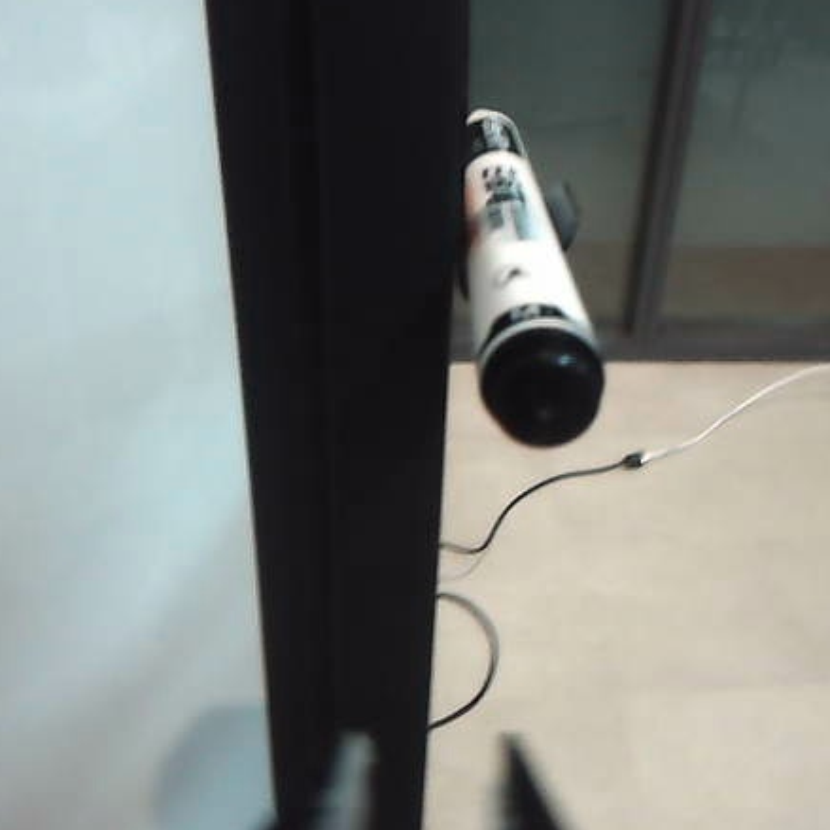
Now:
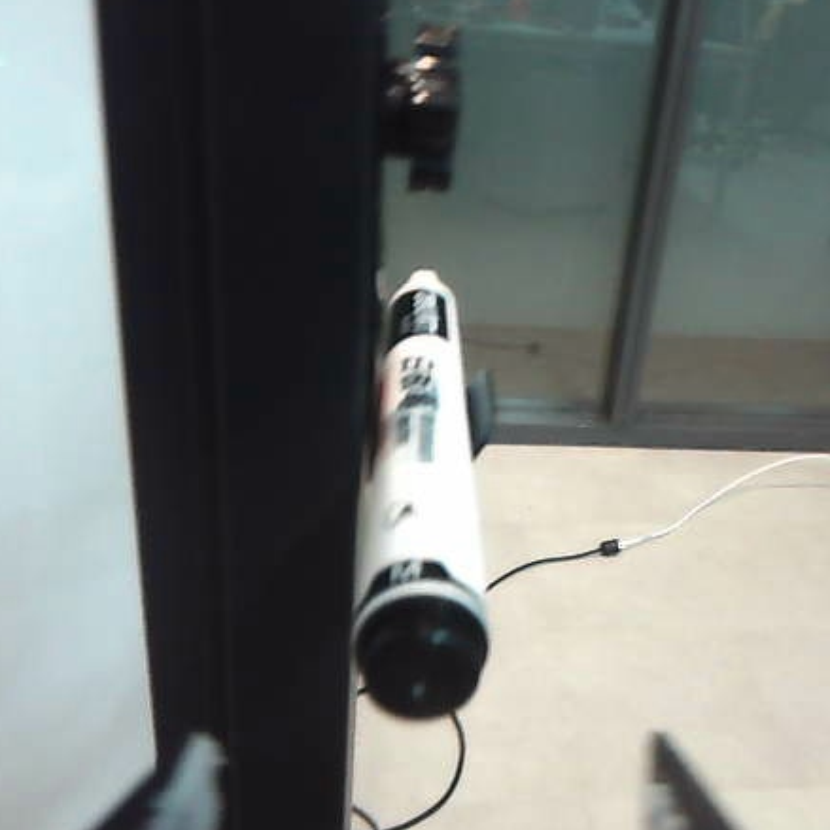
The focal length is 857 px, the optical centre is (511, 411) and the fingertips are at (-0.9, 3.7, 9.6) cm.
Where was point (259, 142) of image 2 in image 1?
out of view
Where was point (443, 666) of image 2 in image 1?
[565, 393]
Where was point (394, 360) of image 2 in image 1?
[473, 170]
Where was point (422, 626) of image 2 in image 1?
[548, 353]
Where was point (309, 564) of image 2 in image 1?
[411, 355]
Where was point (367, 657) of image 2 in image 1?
[495, 387]
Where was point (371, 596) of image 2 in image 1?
[494, 335]
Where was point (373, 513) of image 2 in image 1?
[479, 279]
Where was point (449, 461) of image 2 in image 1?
[545, 240]
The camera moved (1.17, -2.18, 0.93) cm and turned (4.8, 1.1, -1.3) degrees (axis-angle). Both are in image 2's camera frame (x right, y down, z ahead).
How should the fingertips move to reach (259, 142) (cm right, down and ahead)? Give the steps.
Same point in image 1: out of view, so can't triangulate
Depth by eye ≈ 10.6 cm
Right of the camera = (x - centre x) × depth / focal length = (259 - 511) × 10.6 / 857 = -3.1 cm
Down from the camera = (y - centre y) × depth / focal length = (142 - 411) × 10.6 / 857 = -3.3 cm
Offset = (right, down, depth) - fingertips = (-3.1, -3.3, 10.6) - (-0.9, 3.7, 9.6) = (-2.2, -7.0, 1.0) cm
Is that point where the fingertips would close? no
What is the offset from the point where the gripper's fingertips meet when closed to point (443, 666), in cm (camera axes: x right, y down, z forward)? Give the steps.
Same point in image 1: (565, 393)
Lens distortion: small
Without the rotation = (565, 393) rotated by (-4.8, -1.1, 1.3) degrees = (548, 466)
Shift in y = 466 - 666 = -200 px
Pixels from centre = 466 - 411 = 55 px
Depth = (focal length × move down - pixels from centre × move ahead) / shift = (857 × (-2.18) - 55 × 0.93) / (-200) = (-1868.26 - 51.15) / (-200) = -1919.41 / (-200) = 9.6 cm
Right of the camera = (x - centre x) × depth / focal length = (443 - 511) × 9.6 / 857 = -0.8 cm
Down from the camera = (y - centre y) × depth / focal length = (666 - 411) × 9.6 / 857 = 2.9 cm
Offset = (right, down, depth) - fingertips = (-0.8, 2.9, 9.6) - (-0.9, 3.7, 9.6) = (0.1, -0.8, 0.0) cm
Is that point where the fingertips would close? yes
